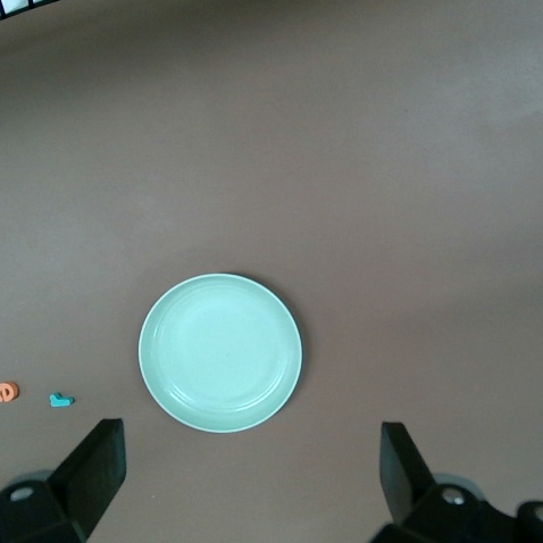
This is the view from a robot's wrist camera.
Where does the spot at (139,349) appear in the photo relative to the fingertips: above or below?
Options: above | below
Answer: above
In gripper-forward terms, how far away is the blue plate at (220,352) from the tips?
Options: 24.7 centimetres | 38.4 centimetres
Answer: 38.4 centimetres
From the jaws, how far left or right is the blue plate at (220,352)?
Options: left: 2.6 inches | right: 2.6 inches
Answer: left: 2.6 inches
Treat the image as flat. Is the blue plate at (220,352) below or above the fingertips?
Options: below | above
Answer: above
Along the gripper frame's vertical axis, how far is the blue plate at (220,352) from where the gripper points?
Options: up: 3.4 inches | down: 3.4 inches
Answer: down: 3.4 inches
